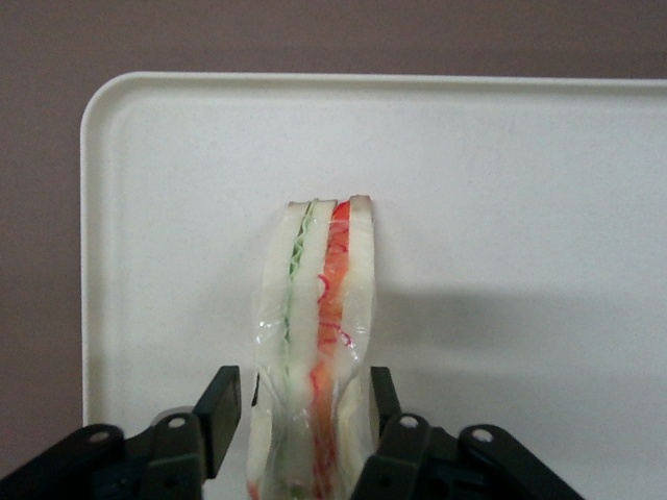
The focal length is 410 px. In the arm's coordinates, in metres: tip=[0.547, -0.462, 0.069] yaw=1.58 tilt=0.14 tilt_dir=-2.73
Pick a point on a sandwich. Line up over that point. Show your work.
Sandwich: at (313, 344)
Spot straight below the gripper: (306, 384)
Gap right in the picture ≈ 0.002 m
Gap up in the picture ≈ 0.016 m
Picture right, in the arm's axes = (cos(yaw), sin(yaw)) = (cos(1.58), sin(1.58)) = (-0.009, 1.000)
Picture up, in the arm's axes = (-sin(yaw), cos(yaw)) = (-1.000, -0.009)
Move = gap right * picture right + gap up * picture up = 0.002 * (-0.009, 1.000) + 0.016 * (-1.000, -0.009) = (-0.016, 0.002) m
Goal = tip + move = (0.547, -0.462) + (-0.016, 0.002) = (0.531, -0.460) m
Length of the move = sqrt((-0.016)^2 + 0.002^2) = 0.016 m
Lined up to begin with (within 0.02 m)? 0.016 < 0.02, so yes
